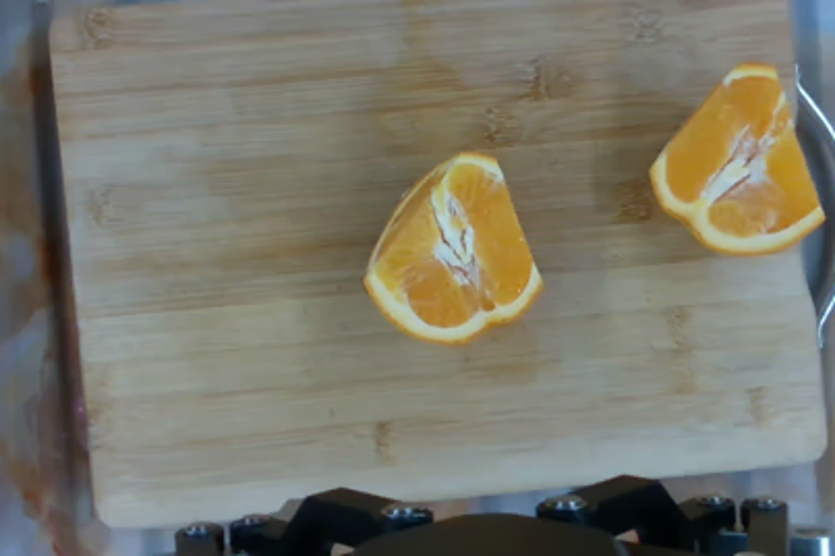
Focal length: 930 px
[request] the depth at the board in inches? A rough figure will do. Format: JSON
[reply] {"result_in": 17}
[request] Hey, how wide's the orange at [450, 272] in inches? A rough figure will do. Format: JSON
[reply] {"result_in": 3}
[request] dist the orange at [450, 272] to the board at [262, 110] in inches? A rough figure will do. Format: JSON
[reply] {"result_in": 5}
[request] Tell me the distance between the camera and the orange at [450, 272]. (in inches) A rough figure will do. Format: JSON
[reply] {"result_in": 15}
